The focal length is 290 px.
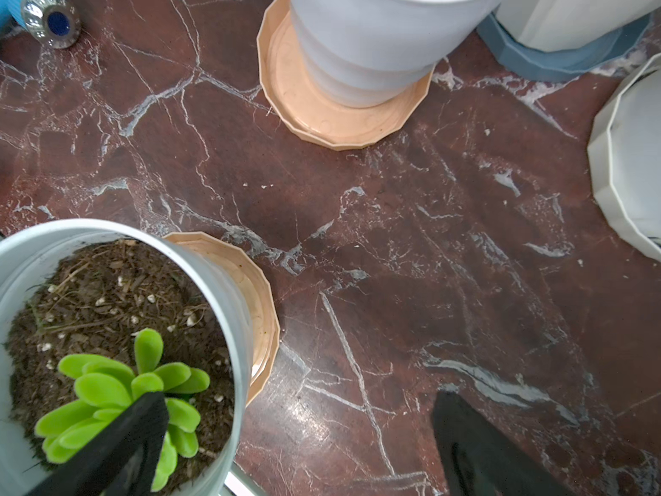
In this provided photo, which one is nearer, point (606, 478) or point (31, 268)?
point (31, 268)

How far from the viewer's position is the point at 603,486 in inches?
10.04

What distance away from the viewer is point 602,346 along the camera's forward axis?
0.259 meters

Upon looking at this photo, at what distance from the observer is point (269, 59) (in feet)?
0.739

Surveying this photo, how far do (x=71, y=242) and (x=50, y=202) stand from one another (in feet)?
0.468

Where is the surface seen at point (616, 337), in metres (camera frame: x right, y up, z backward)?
(0.227, -0.067, -0.260)

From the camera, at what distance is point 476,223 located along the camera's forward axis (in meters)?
0.250

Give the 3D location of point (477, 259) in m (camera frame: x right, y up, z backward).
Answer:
(0.117, -0.008, -0.249)

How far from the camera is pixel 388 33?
5.42 inches

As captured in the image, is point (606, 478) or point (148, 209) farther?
point (606, 478)

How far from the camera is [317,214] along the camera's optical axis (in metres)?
0.235

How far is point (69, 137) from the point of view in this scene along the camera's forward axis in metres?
0.213

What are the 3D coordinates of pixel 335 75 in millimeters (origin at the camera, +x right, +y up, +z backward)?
(2, 106, -189)

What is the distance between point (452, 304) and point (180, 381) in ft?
0.678

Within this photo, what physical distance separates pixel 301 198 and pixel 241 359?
0.146 meters

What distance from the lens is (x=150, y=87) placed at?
0.221 meters

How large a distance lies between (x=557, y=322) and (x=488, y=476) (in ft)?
0.751

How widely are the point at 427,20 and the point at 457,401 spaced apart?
141mm

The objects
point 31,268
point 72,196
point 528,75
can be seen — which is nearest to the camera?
point 31,268

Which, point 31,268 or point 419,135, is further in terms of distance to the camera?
point 419,135

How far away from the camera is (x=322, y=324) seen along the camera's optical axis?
23.3 centimetres

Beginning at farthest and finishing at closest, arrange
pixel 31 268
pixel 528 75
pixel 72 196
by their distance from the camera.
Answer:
pixel 528 75
pixel 72 196
pixel 31 268

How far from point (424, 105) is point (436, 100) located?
0.011 meters
